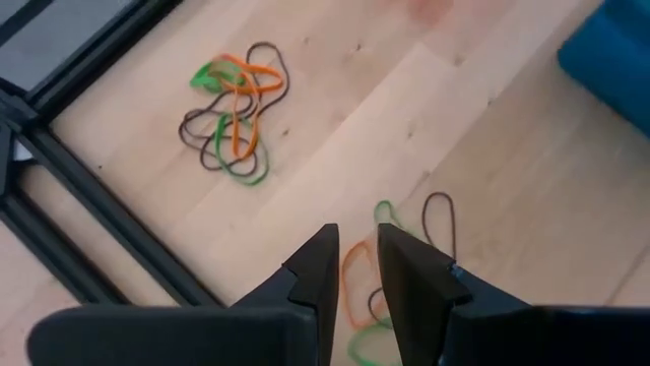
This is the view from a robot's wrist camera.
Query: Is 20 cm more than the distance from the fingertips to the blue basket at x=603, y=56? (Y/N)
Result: N
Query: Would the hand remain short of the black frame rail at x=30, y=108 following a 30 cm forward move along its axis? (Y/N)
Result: N
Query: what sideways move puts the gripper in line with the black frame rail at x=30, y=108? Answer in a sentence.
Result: It comes to 27.5 cm left.
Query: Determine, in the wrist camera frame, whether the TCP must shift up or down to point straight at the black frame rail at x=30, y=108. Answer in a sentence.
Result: Move up in the image.
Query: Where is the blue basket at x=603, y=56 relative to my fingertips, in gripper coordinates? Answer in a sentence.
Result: Go 22.4 cm right, 6.5 cm up and 20.2 cm forward.
